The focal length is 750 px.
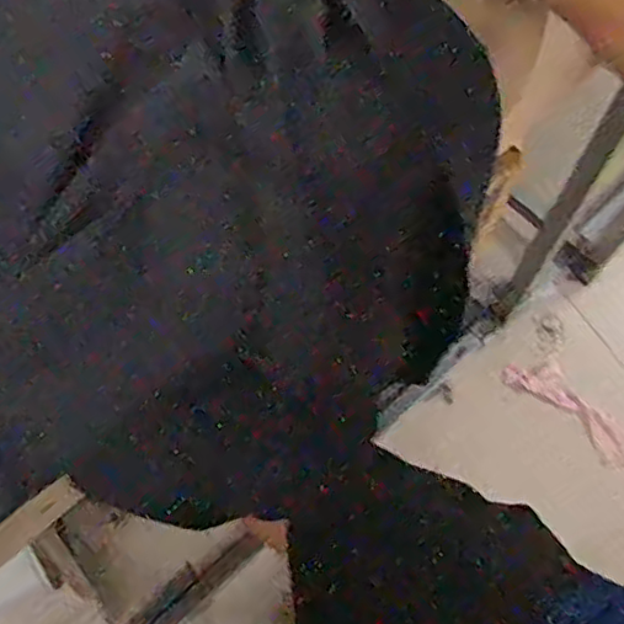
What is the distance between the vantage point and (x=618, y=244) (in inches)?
47.45

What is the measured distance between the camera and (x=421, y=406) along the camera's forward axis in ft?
3.839

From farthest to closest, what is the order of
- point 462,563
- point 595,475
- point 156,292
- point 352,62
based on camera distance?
point 595,475, point 462,563, point 156,292, point 352,62

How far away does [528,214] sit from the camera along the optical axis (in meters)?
1.253

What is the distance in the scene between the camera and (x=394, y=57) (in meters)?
0.425

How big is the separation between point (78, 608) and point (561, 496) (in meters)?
0.711

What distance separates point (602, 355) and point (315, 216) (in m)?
0.897

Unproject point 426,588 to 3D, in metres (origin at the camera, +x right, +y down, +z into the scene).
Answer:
(0.082, 0.198, 0.536)

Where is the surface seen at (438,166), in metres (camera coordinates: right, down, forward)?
(0.076, -0.087, 0.452)

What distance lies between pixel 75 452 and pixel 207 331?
4.44 inches

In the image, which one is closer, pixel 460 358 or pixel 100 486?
pixel 100 486

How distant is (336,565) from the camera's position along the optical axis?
553mm

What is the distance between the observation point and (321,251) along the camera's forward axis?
1.620ft

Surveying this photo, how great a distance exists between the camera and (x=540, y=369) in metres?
1.202

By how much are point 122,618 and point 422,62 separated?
34.03 inches

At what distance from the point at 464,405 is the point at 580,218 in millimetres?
359

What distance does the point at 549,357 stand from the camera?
121.3cm

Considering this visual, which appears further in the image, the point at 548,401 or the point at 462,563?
the point at 548,401

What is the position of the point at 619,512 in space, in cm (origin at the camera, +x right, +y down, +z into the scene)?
(46.7, 30.4, 113.2)

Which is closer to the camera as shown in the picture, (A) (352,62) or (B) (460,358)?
(A) (352,62)

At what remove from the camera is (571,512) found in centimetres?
113.0

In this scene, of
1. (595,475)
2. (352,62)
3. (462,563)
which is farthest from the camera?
(595,475)

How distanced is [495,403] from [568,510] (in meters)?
0.192
